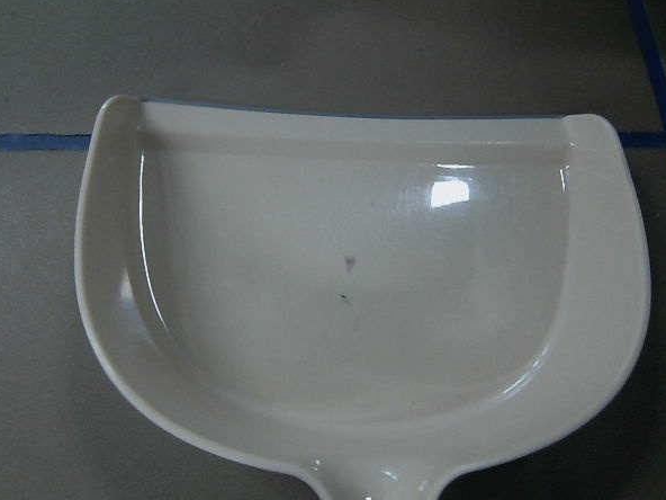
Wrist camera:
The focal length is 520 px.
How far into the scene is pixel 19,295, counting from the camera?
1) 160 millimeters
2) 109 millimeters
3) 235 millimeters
3)
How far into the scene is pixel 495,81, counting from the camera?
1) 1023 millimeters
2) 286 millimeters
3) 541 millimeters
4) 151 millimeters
2)
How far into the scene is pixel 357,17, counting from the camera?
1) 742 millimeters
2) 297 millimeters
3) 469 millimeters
2)
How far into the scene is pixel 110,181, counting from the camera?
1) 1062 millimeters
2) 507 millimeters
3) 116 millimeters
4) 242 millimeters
4)
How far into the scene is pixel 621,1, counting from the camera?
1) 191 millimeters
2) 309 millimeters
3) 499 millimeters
2)
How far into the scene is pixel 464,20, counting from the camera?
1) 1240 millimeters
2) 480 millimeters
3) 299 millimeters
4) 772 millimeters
3)
